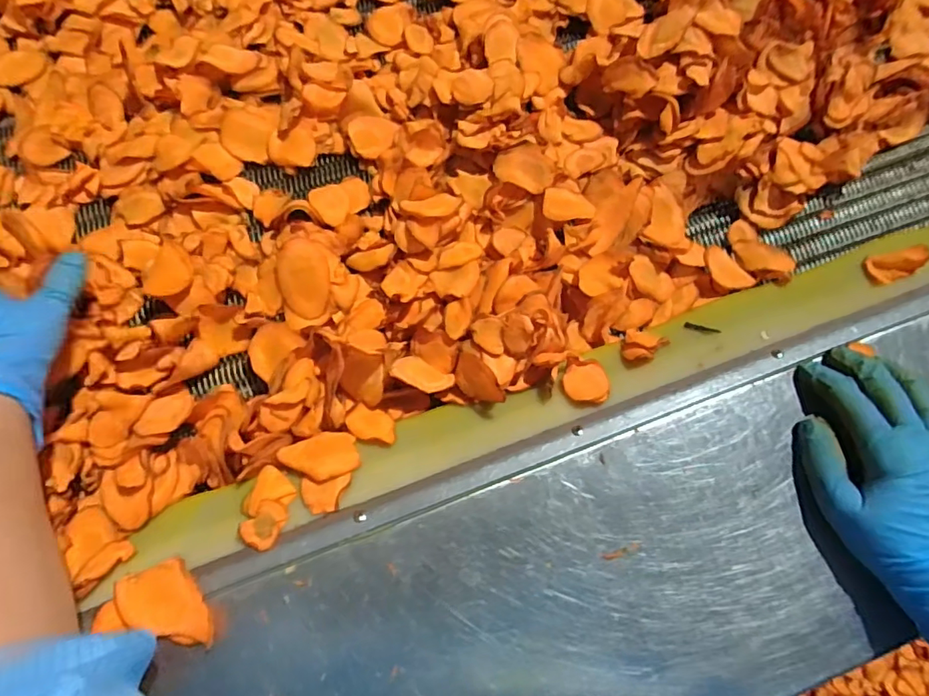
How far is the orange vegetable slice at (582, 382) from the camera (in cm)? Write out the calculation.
Opposite edges: (561, 383), (610, 383)
True size: about 3.6 cm
Size in the image = 610 - 561 = 49 px
Focal length: about 520 px
Distance from the camera = focal length * true size / size in the image = 520 * 3.6 / 49 = 38.2 cm
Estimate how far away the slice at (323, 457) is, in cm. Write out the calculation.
Opposite edges: (280, 463), (354, 438)
True size: about 5.7 cm
Size in the image = sqrt((354 - 280)^2 + (463 - 438)^2) = 78 px
Distance from the camera = focal length * true size / size in the image = 520 * 5.7 / 78 = 38.0 cm
